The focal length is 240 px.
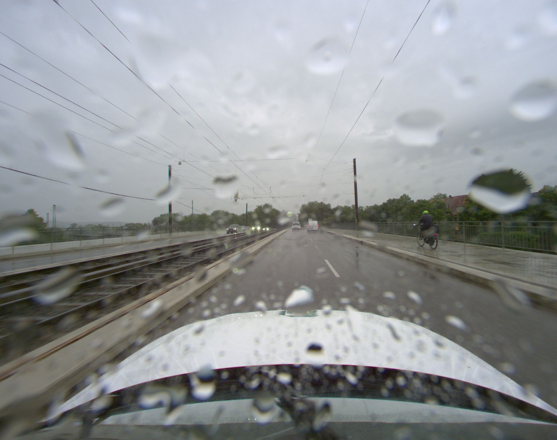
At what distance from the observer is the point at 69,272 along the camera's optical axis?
323 inches

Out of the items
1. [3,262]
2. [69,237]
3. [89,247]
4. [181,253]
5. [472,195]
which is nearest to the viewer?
[181,253]

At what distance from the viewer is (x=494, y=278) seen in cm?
511

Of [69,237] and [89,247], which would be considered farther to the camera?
[69,237]

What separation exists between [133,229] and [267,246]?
77.4 ft

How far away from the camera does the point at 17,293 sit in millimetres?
5143

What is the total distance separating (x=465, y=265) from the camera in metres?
6.48

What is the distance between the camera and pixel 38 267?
8969 millimetres

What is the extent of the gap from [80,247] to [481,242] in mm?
25627

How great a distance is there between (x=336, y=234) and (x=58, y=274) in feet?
77.5

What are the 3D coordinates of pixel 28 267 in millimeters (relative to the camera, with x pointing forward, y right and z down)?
(8976, -8719, 1668)

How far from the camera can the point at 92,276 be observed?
6.83 meters

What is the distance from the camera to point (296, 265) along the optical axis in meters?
8.24

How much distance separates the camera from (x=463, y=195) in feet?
224

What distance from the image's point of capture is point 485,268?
5999 mm

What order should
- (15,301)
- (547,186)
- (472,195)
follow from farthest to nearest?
(472,195) > (547,186) > (15,301)

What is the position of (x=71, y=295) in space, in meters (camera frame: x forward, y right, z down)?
(5.36, -4.37, 1.58)

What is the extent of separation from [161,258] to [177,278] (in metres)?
3.96

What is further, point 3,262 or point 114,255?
point 3,262

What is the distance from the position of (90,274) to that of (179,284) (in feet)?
10.7

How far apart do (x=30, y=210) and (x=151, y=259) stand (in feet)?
343

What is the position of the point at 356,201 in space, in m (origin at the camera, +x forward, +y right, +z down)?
(36.95, 12.61, -2.94)

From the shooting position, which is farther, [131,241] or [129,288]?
[131,241]
